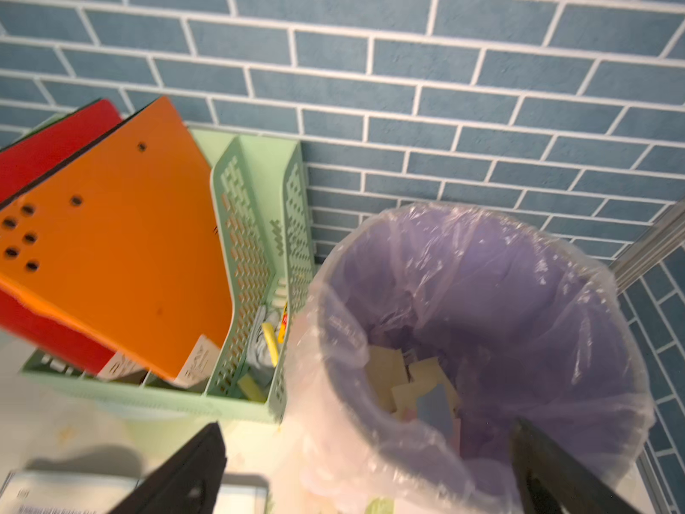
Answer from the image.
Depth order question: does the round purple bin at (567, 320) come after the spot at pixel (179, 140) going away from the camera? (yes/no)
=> No
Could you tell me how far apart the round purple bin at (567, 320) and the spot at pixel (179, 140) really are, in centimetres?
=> Just about 44.2 centimetres.
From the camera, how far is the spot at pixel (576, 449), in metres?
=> 0.197 metres or so.
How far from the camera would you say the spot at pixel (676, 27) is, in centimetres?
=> The spot at pixel (676, 27) sits about 27.0 centimetres away.
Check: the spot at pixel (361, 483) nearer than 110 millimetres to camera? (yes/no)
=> No
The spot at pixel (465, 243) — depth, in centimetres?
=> I'd say 30.1 centimetres.
